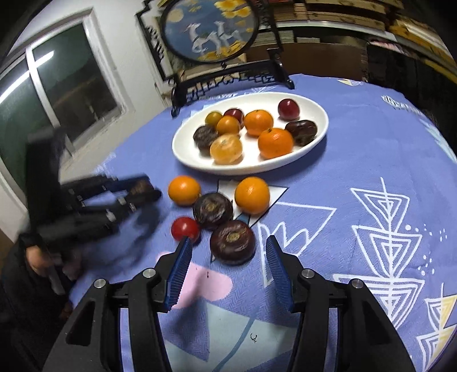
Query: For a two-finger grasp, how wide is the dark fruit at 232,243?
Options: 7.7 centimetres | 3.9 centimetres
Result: 3.9 centimetres
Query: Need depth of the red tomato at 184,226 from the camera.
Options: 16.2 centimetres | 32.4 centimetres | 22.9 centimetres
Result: 16.2 centimetres
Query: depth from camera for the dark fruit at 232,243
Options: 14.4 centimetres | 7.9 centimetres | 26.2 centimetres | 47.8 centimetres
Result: 14.4 centimetres
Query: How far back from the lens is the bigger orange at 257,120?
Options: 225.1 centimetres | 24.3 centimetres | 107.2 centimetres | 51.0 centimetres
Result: 24.3 centimetres
